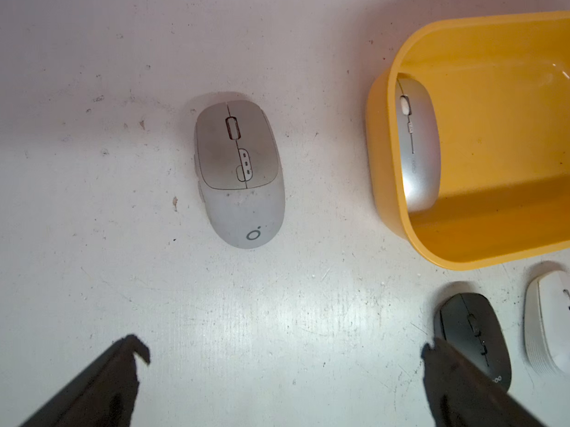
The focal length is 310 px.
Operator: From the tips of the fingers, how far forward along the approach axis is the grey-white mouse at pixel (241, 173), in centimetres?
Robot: I'd say 13.7 cm.
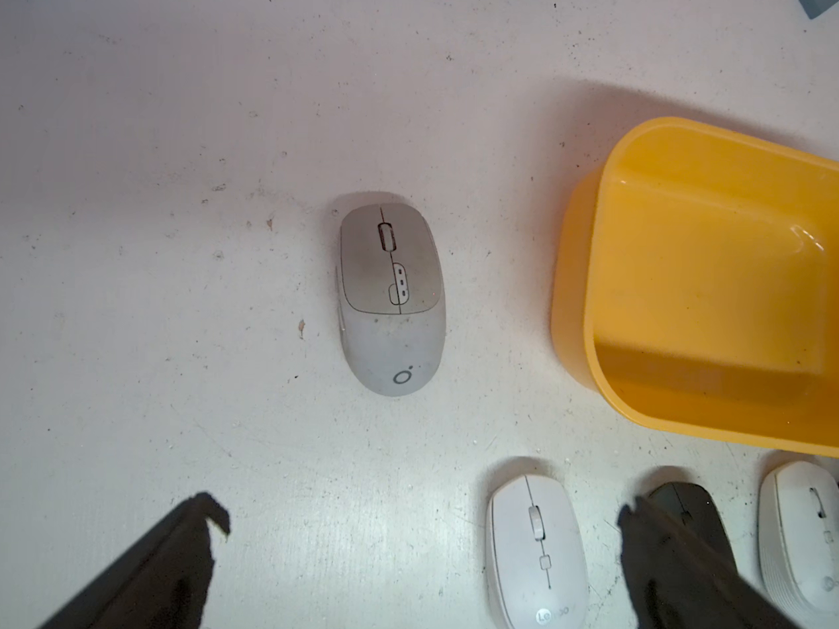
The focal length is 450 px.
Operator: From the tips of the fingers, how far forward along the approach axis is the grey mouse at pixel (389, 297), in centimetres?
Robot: I'd say 15.3 cm.
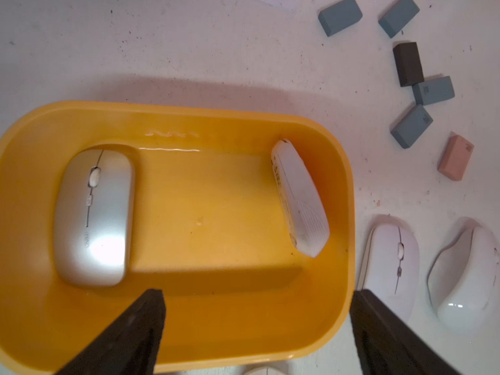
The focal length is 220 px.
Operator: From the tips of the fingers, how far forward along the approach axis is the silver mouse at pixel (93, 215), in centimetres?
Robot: I'd say 8.6 cm.
